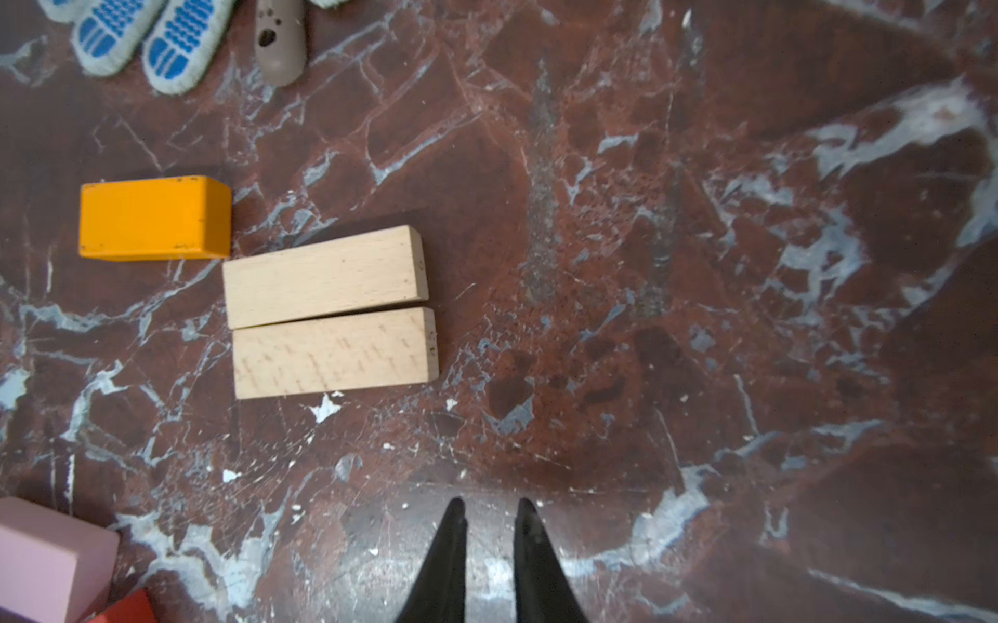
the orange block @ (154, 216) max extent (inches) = 2.4
